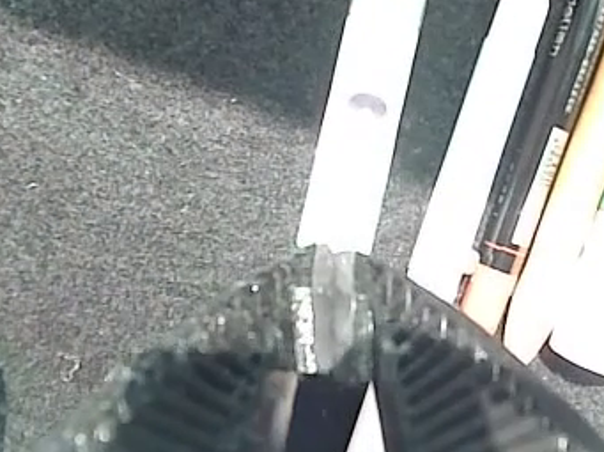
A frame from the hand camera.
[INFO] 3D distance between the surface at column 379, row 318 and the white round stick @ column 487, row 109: 8.5 cm
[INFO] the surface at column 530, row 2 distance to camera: 18.3 cm
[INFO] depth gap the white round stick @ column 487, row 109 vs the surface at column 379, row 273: 5.8 cm
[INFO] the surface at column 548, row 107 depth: 18.6 cm
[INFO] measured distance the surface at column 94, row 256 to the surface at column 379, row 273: 9.8 cm
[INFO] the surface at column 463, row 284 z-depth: 19.6 cm
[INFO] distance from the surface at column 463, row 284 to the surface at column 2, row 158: 11.6 cm
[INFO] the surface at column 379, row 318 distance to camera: 11.9 cm
